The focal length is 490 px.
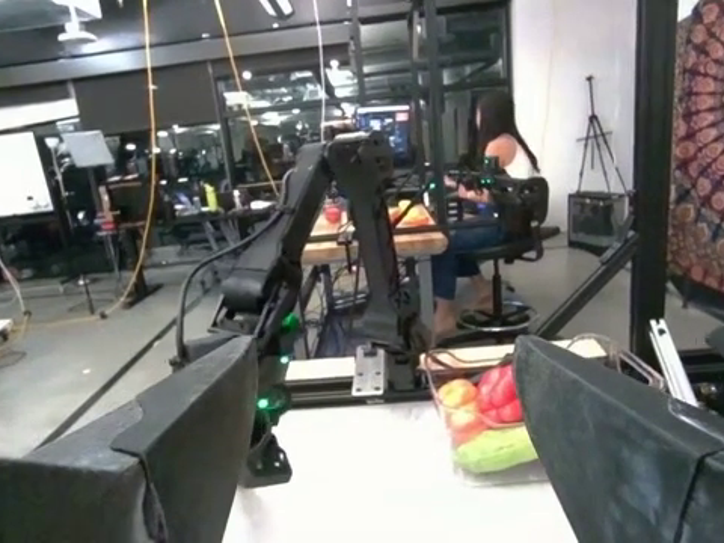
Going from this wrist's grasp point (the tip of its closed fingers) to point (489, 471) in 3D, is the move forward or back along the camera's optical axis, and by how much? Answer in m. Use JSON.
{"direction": "forward", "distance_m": 0.470}

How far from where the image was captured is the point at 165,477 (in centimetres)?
6.2

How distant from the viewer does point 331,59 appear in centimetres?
451.0

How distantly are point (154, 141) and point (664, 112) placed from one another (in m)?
4.350

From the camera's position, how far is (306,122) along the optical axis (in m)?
4.562

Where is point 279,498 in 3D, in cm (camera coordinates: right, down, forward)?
(-10.1, 27.7, 58.6)

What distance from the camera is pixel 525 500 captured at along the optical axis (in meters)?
0.554

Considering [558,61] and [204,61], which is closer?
[204,61]

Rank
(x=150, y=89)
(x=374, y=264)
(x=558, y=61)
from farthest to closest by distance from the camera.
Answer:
(x=558, y=61), (x=150, y=89), (x=374, y=264)

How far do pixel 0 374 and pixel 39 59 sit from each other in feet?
9.591

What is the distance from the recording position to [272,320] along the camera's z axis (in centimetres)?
52.4

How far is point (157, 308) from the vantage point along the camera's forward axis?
3954mm

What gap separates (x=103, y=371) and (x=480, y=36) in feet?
14.773

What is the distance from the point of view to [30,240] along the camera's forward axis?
434.3cm

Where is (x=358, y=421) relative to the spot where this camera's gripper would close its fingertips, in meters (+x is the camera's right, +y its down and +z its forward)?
(-0.012, 0.207, 0.629)

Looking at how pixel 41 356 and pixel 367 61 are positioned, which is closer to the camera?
pixel 41 356

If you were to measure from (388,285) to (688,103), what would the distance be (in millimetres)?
3118

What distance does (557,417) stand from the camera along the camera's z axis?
3.51 inches

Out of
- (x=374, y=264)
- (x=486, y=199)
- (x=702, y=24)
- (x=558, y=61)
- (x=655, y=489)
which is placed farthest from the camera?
(x=558, y=61)

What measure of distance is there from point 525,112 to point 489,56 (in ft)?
2.182

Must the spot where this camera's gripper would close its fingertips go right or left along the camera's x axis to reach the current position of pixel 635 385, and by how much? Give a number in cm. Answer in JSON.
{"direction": "right", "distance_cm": 4.0}

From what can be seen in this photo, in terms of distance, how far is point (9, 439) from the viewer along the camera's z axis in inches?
87.64

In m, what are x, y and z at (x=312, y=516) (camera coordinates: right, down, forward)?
(-0.057, 0.282, 0.555)

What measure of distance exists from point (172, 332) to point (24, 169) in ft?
7.199

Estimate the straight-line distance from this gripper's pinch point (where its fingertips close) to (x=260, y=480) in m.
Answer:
0.481

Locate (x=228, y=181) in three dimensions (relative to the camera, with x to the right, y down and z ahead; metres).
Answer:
(-1.233, -0.824, 4.448)

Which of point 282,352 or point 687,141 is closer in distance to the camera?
point 282,352
